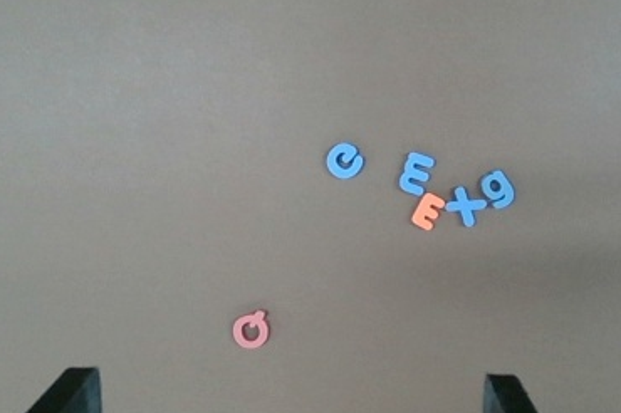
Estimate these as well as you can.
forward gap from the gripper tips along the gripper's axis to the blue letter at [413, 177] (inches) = 17
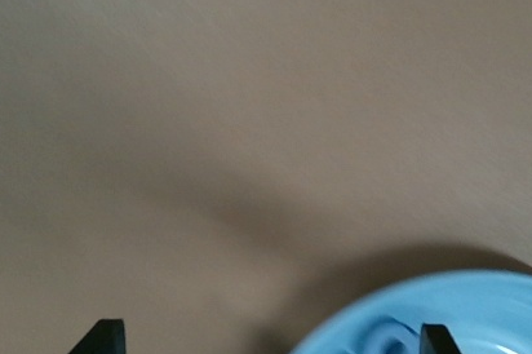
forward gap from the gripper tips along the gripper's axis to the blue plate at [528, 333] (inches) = 2
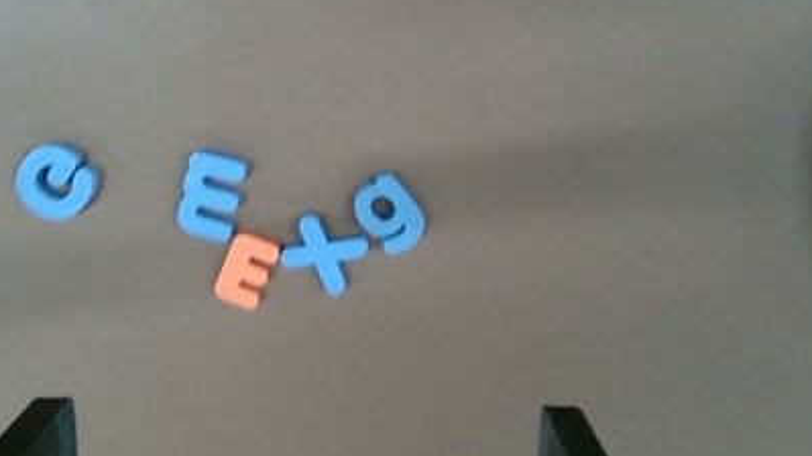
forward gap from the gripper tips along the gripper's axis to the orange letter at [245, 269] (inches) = 7
